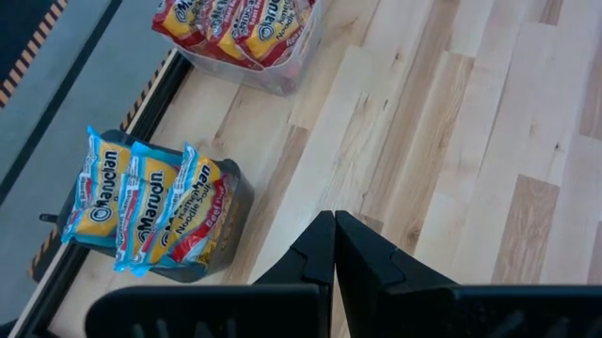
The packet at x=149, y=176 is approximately 5 cm in width.
